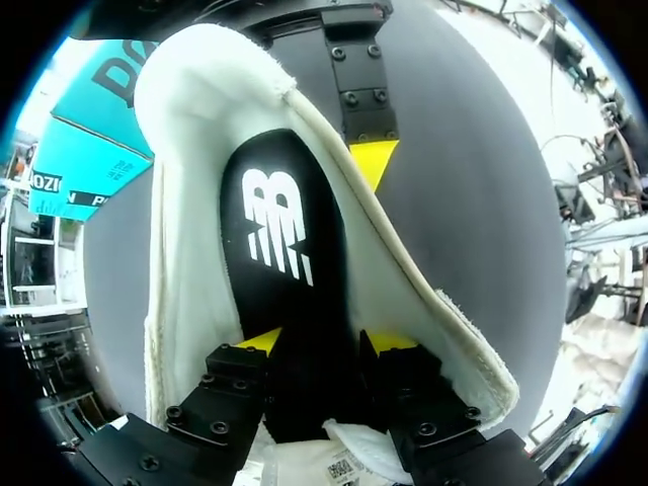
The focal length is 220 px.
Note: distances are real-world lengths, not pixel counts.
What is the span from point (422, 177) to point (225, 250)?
13.4cm

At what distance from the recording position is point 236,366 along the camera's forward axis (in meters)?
0.067

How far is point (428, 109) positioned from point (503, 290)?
15.3cm

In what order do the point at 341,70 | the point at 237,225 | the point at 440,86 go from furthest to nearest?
the point at 440,86 > the point at 237,225 > the point at 341,70

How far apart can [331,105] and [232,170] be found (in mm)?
97

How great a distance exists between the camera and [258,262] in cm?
11.2

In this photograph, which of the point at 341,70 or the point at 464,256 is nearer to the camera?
the point at 341,70

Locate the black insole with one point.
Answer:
[274,233]

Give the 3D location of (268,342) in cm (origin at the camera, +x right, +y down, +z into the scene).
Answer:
(-2.6, 4.5, 9.2)

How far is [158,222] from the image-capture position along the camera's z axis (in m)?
0.064

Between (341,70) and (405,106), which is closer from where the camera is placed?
(341,70)

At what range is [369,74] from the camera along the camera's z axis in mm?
61

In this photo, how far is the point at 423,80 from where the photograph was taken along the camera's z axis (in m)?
0.133

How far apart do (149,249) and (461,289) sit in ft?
0.897

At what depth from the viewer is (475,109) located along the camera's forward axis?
12.6 centimetres

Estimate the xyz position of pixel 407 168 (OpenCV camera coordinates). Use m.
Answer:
(0.057, -0.055, 0.132)

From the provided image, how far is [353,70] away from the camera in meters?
0.060

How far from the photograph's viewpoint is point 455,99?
12.9 cm
